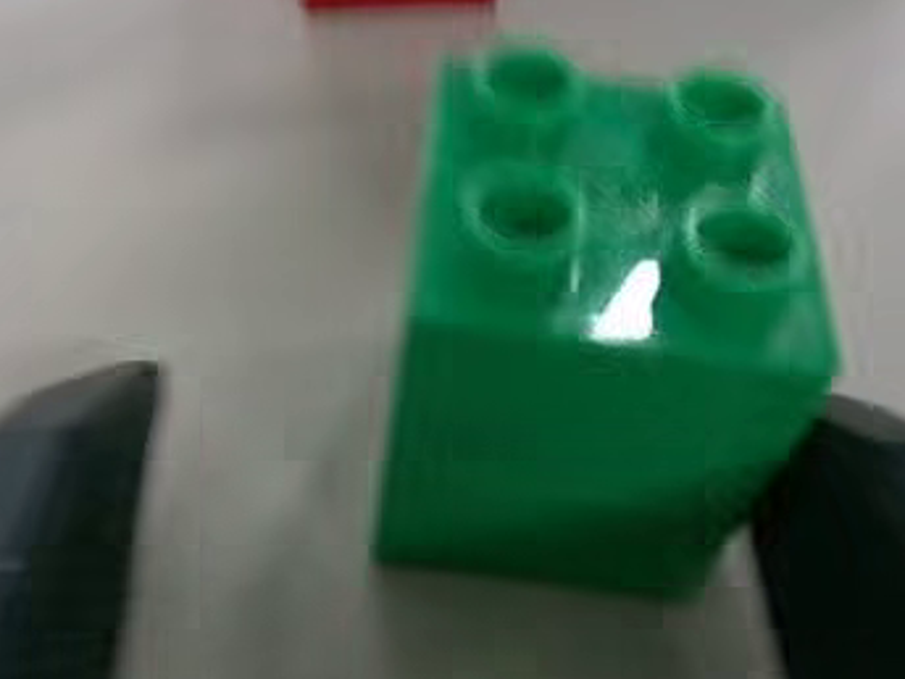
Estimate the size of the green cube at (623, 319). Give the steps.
True size ≈ 4.9 cm
Edges: (589, 586), (655, 82)
Size in the image = √((655 - 589)² + (586 - 82)²) = 508 px
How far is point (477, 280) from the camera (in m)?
0.08
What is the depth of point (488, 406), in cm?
8.4
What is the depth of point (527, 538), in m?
0.10
